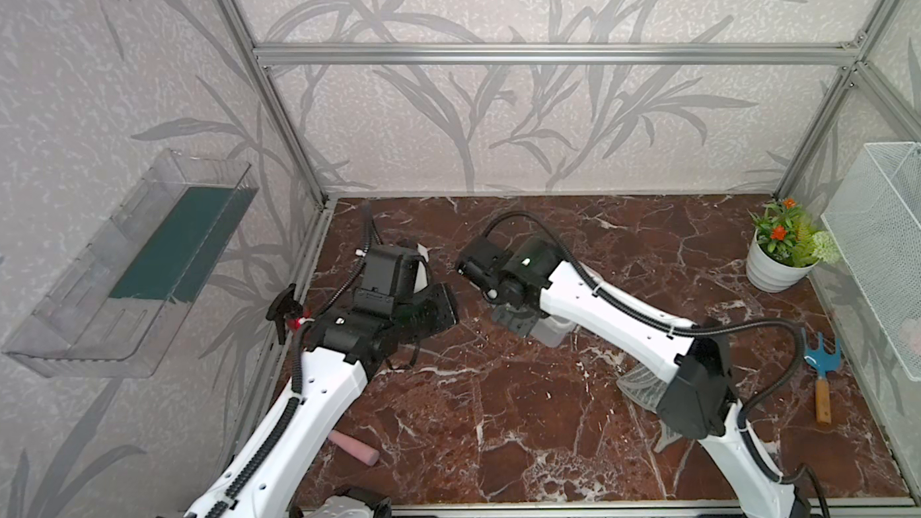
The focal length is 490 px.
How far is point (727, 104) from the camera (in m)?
1.079
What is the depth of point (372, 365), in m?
0.542
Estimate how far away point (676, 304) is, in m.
1.030
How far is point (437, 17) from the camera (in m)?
0.922
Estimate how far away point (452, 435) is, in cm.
85.9
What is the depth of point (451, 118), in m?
1.096
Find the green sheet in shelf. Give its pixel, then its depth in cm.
(184, 258), 63.8 cm
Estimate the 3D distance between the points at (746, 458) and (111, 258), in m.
0.871
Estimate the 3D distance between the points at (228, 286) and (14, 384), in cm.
38.9
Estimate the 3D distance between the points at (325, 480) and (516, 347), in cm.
39.7
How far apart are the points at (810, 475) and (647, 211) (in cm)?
64.7
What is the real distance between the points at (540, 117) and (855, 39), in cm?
64.0
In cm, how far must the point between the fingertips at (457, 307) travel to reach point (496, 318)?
7.3
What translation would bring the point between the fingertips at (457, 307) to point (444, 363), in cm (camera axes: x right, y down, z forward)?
-4.8, 13.0, 15.4
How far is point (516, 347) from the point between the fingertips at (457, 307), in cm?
22.2
